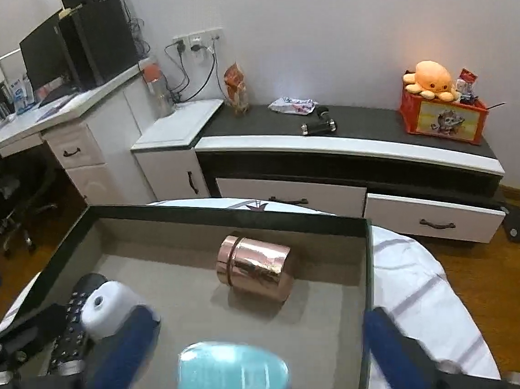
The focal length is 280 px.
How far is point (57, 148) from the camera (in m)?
0.925
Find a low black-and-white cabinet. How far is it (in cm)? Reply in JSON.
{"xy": [345, 159], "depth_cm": 89.8}
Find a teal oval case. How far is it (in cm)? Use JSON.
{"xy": [233, 382], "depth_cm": 14.9}
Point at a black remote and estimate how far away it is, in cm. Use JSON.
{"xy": [73, 332], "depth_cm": 20.5}
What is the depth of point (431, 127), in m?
0.847
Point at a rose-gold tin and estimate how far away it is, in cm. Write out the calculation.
Pixel: (256, 268)
Endpoints: (217, 260), (292, 276)
Apparent size = sqrt((292 - 217)^2 + (276 - 260)^2) = 77 px
Physical size: about 5.9 cm
Depth = focal length * physical size / apparent size = 280 * 5.9 / 77 = 21.5 cm
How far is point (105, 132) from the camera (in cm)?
92.8
